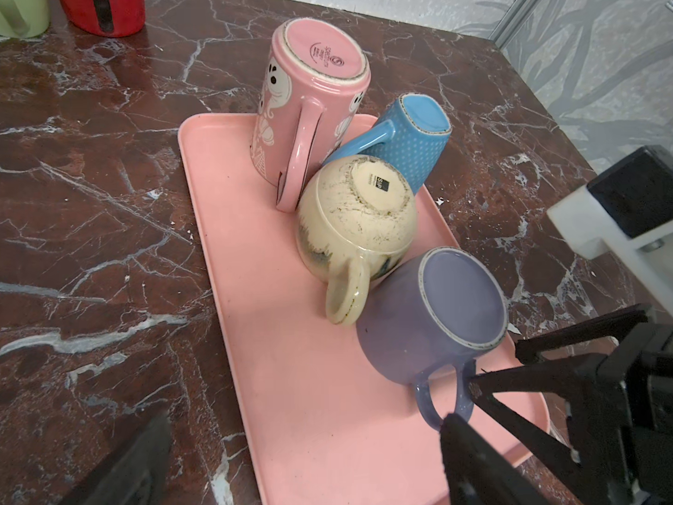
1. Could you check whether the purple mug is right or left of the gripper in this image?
right
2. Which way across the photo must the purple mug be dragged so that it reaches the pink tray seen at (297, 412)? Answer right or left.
left
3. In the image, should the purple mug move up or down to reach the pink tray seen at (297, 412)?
down
